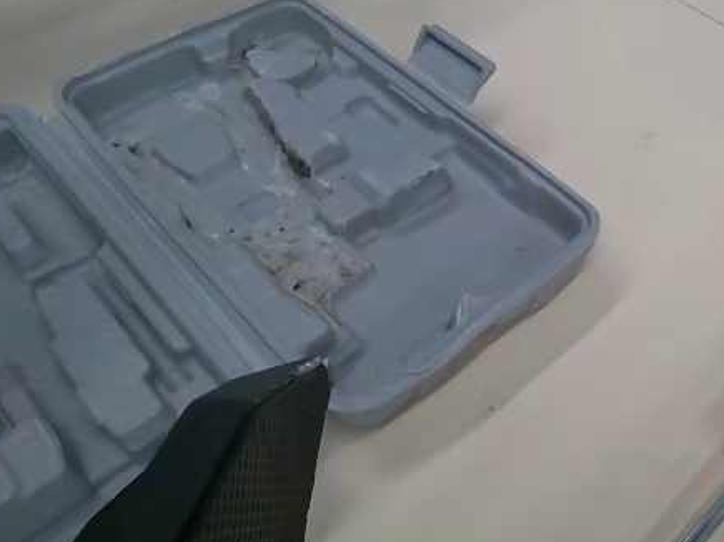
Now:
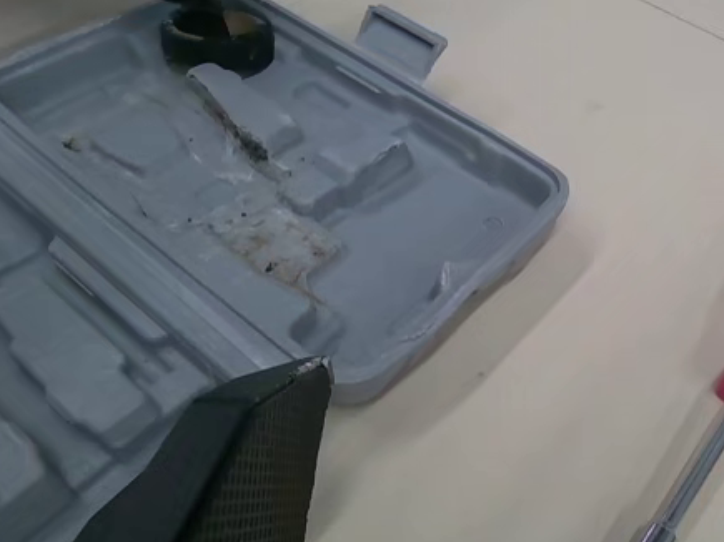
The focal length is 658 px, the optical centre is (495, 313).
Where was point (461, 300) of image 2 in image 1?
[473, 336]
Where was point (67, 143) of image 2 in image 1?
[132, 148]
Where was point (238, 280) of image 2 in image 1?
[263, 297]
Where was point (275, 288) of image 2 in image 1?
[297, 308]
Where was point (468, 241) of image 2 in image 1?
[494, 272]
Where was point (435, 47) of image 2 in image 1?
[483, 71]
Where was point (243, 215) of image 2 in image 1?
[281, 229]
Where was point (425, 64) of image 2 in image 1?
[472, 87]
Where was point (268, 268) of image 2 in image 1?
[296, 286]
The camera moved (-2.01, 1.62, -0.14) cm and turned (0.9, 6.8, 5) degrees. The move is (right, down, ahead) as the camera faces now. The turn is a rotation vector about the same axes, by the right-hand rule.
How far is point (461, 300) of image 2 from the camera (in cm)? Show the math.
Match in image 1: (473, 336)
Lens distortion: small
With the camera's turn undone = (473, 336) rotated by (-0.9, -6.8, -5) degrees = (397, 352)
Parallax in x = 397 - 461 = -64 px
Pixels from centre = 397 - 495 = -98 px
Depth = (focal length × move right - pixels from centre × move ahead) / parallax = (658 × (-2.01) - (-98) × (-0.14)) / (-64) = (-1322.58 - 13.72) / (-64) = -1336.3 / (-64) = 20.9 cm
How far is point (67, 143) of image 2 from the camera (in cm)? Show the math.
Match in image 1: (132, 148)
Lens distortion: too large to triangulate
Estimated depth ≈ 24.8 cm
